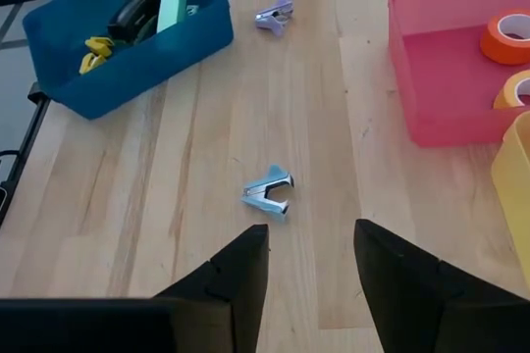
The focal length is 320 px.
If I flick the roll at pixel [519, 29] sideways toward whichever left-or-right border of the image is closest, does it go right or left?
right
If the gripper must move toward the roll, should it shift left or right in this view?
right
